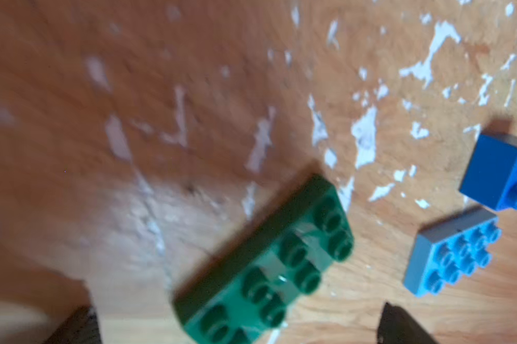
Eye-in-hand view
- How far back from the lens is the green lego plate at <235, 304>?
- 110 millimeters
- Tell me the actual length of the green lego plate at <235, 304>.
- 62 millimeters
